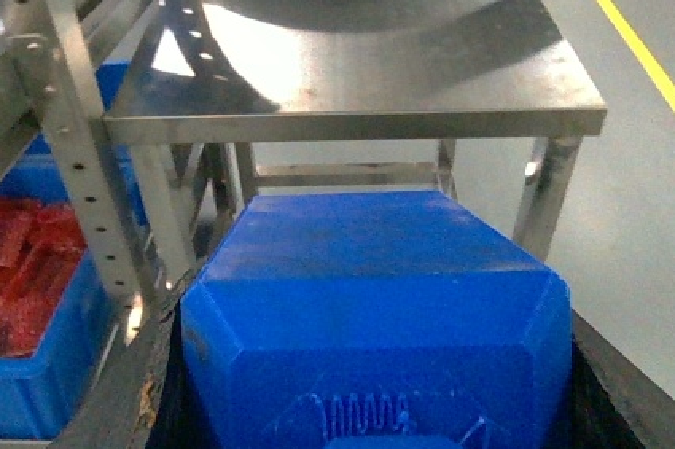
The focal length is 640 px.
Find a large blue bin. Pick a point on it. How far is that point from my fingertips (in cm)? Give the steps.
Where the fingertips would meet: at (360, 297), depth ~ 10.0 cm
Large blue bin: at (357, 314), depth ~ 7.1 cm
Ahead = object depth - fingertip depth = 7.1 - 10.0 = -2.9 cm
Right of the fingertips ~ -0.3 cm
Down from the fingertips ~ -0.5 cm
Straight-line distance = sqrt(ahead**2 + right**2 + down**2) = sqrt((-2.9)**2 + (-0.3)**2 + (-0.5)**2) = 3.0 cm
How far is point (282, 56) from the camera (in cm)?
81.6
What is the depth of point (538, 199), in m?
0.79
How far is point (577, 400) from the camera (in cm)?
7.6
